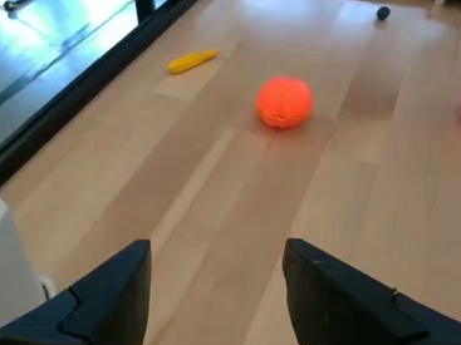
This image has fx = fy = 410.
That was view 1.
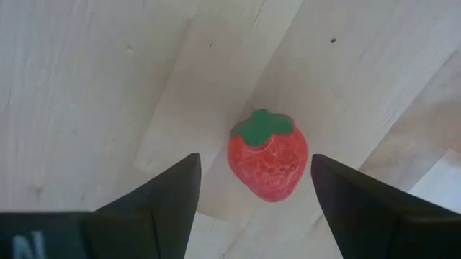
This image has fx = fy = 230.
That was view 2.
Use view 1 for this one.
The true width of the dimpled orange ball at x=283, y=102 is 0.05 m.
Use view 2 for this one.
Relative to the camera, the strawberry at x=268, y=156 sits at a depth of 0.11 m.
